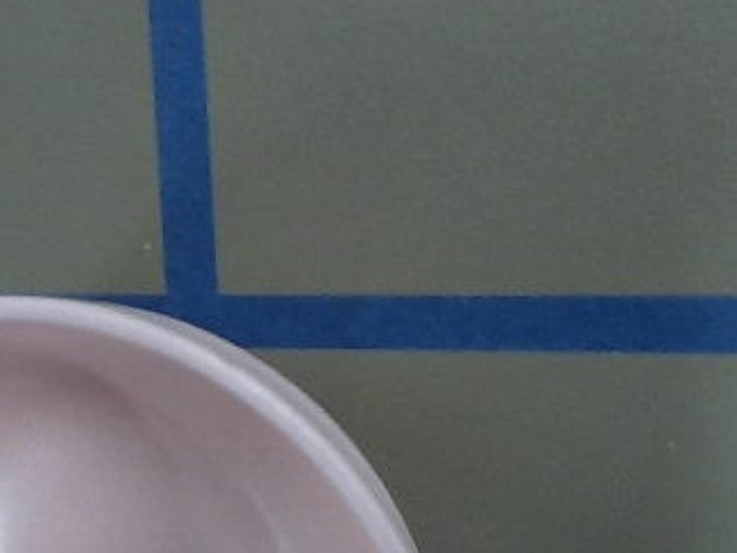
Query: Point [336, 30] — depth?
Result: ~181 mm
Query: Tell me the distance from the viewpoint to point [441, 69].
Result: ~180 mm
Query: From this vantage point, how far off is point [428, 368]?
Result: ~190 mm
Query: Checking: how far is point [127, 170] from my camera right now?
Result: ~191 mm
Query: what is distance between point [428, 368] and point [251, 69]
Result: ~61 mm
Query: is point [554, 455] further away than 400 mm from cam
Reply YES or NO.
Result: NO
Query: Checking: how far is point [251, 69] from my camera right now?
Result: ~185 mm
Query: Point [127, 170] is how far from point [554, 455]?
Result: ~91 mm
